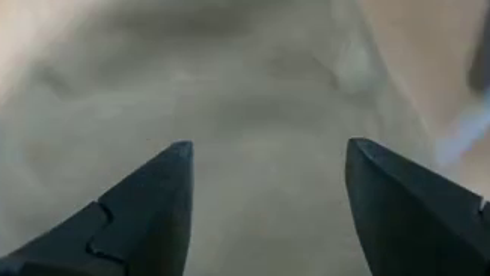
(1) How far in front of the end effector tip, along its axis, is the cap at [204, 74] in meters? Digits only.
Solution: 0.100
(2) To get my fingers lined up with the cap at [204, 74], which way and how far do I move sideways in meters?
Solution: left 0.018
